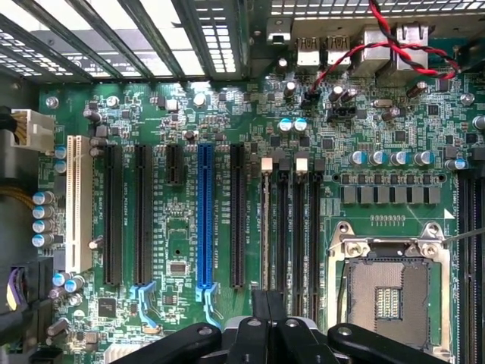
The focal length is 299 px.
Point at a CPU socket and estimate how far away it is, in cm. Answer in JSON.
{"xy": [386, 291], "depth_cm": 18.8}
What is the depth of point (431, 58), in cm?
18.4
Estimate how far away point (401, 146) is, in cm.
19.0
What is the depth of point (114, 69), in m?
0.18
